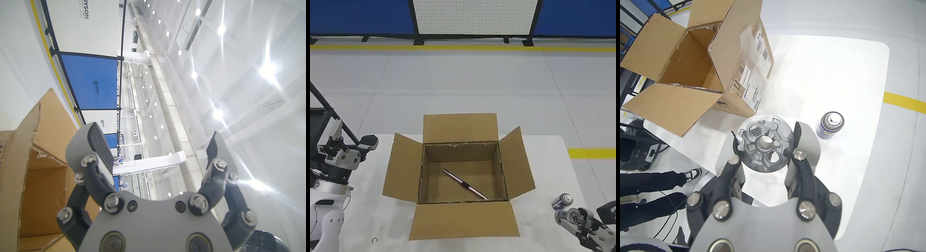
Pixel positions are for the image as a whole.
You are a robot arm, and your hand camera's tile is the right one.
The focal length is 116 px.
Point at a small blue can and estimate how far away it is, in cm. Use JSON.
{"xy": [830, 125], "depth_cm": 23.3}
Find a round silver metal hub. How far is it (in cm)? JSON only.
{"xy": [764, 146], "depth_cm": 10.6}
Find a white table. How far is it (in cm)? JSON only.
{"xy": [823, 71], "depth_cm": 36.9}
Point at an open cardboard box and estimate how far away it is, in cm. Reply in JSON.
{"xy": [692, 71], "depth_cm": 45.1}
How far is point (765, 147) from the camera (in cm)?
10.5
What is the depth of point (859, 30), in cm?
104.4
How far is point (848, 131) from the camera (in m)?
0.307
